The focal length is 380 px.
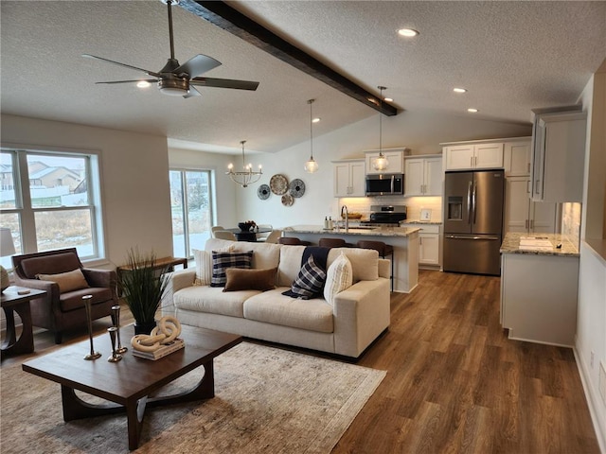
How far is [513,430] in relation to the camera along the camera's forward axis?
236 centimetres

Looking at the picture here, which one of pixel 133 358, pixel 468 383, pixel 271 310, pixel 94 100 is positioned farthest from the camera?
pixel 94 100

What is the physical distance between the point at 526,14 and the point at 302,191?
683 cm

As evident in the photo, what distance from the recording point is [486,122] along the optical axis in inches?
271

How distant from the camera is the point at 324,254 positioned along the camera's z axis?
3.94 m

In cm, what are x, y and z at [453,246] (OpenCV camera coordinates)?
(267, 34, 680)

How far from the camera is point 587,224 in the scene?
3.26 m

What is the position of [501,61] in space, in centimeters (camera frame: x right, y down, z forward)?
(163, -136, 315)

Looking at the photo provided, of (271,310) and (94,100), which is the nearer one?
(271,310)

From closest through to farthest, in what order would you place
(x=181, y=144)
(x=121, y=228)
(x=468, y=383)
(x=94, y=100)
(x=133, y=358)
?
(x=133, y=358) → (x=468, y=383) → (x=94, y=100) → (x=121, y=228) → (x=181, y=144)

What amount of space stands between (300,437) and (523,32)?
116 inches

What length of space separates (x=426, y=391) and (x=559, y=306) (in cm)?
171

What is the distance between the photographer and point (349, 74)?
5039 mm

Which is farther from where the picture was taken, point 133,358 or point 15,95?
point 15,95

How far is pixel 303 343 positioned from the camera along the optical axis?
11.5 feet

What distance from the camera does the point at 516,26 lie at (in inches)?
95.9

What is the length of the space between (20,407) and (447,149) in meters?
6.67

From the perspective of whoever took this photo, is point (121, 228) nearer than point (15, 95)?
No

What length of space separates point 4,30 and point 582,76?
467 centimetres

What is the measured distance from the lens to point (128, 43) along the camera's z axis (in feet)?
11.1

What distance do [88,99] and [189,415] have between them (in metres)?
3.67

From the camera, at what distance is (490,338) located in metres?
3.81

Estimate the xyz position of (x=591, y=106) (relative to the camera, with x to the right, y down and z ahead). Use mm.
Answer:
(2394, -1002, 3178)
